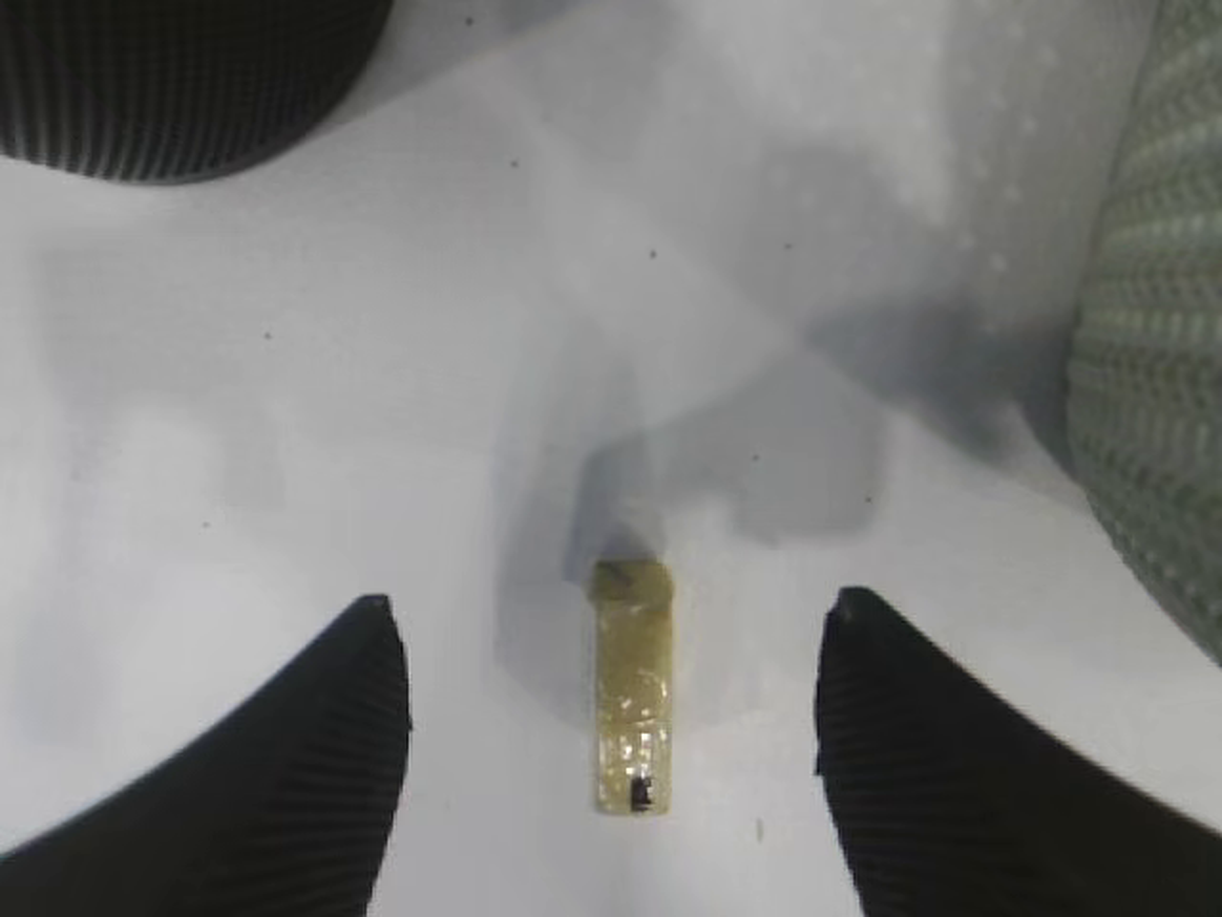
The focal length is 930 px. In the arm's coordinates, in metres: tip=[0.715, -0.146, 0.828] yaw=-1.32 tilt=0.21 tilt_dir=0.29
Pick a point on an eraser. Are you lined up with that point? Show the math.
Eraser: at (634, 688)
Where the gripper would land: (604, 548)
Gap right in the picture ≈ 0.004 m
Gap up in the picture ≈ -0.016 m
Picture right, in the arm's axes = (cos(yaw), sin(yaw)) = (cos(-1.32), sin(-1.32)) = (0.248, -0.969)
Picture up, in the arm's axes = (-sin(yaw), cos(yaw)) = (0.969, 0.248)
Move = gap right × picture right + gap up × picture up = 0.004 × (0.248, -0.969) + (-0.016) × (0.969, 0.248) = (-0.015, -0.008) m
Goal = tip + move = (0.715, -0.146) + (-0.015, -0.008) = (0.700, -0.154) m
Length of the move = √((-0.015)² + (-0.008)²) = 0.017 m
Lined up (within 0.02 m)? 0.017 < 0.02, so yes
